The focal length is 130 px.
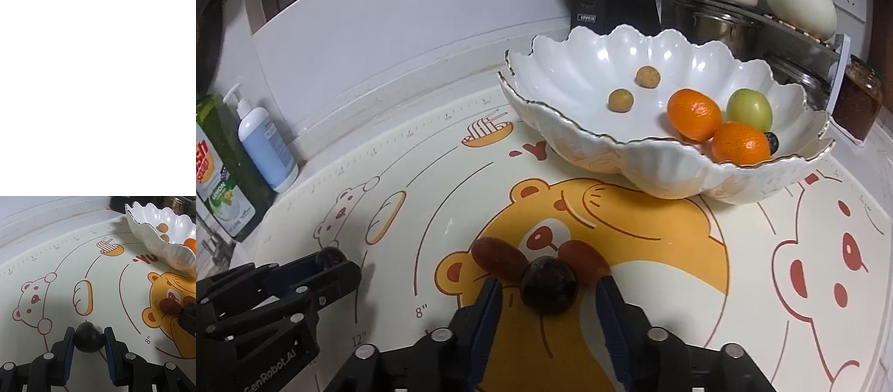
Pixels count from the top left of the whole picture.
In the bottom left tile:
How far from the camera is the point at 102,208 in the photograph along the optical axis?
41.7 cm

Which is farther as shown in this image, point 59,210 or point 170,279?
point 59,210

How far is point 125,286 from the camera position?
187 millimetres

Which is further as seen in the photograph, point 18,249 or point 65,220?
point 65,220

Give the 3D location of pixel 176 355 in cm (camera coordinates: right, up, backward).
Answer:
(9.4, -7.1, -12.6)

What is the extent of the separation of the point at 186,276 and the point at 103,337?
0.207 m

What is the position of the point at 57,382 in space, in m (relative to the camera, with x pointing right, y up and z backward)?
(-0.022, -0.049, -0.060)

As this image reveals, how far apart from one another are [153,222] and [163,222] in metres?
0.038

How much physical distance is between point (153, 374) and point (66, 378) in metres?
0.052

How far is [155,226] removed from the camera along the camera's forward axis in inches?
12.23

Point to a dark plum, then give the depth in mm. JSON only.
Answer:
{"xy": [89, 340], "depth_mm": 103}

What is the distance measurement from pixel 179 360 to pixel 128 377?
3.99 inches

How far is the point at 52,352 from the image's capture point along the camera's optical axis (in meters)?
0.080

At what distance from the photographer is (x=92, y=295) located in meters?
0.173

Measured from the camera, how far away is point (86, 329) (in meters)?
0.107

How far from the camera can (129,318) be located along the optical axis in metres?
0.155

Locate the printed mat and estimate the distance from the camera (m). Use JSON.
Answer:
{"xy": [3, 288], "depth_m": 0.171}

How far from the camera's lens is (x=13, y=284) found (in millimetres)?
177

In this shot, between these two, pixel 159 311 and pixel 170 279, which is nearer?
pixel 159 311
